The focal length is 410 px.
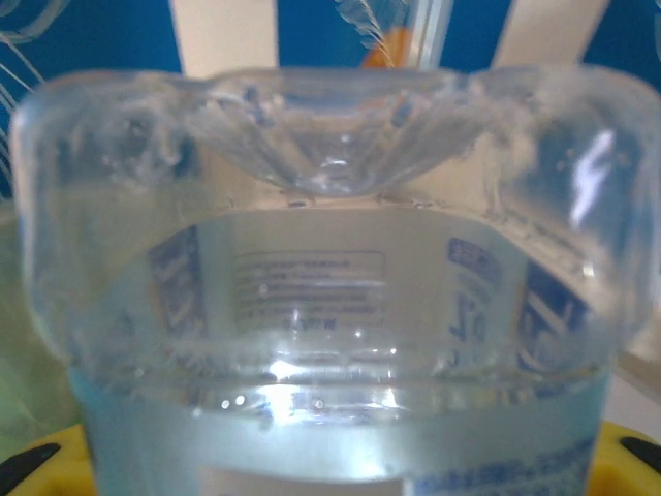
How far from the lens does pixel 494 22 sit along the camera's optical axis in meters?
0.575

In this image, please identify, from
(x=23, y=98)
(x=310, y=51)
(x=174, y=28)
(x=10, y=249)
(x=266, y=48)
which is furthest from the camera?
(x=310, y=51)

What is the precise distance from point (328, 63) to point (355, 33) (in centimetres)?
5.8

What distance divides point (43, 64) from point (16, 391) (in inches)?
11.52

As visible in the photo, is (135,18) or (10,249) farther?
(135,18)

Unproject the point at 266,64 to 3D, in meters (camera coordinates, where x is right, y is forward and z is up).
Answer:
(-0.081, 0.510, 0.231)

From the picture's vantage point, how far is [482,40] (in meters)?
0.599

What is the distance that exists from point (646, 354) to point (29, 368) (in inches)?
31.22

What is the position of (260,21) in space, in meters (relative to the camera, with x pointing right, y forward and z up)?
(-0.082, 0.473, 0.265)

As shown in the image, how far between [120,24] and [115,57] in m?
0.031

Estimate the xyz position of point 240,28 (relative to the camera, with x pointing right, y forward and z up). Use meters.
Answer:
(-0.104, 0.462, 0.251)

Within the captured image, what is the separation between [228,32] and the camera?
17.92 inches

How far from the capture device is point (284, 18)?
1.608ft

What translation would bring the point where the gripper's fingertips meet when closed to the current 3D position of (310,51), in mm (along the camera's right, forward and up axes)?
(-29, 449, 298)

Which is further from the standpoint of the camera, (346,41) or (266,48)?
(346,41)

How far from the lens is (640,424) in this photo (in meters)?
0.526

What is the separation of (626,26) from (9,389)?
0.741 m

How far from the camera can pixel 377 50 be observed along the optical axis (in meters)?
0.624

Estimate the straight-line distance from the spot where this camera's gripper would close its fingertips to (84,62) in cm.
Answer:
42.5

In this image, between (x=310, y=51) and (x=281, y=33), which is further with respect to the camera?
(x=310, y=51)

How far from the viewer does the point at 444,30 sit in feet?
2.079

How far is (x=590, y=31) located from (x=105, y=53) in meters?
0.553

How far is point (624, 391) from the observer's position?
55.8cm

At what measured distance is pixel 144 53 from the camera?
410 millimetres

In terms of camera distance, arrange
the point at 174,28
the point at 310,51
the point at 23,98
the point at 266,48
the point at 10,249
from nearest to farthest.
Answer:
the point at 10,249 < the point at 23,98 < the point at 174,28 < the point at 266,48 < the point at 310,51
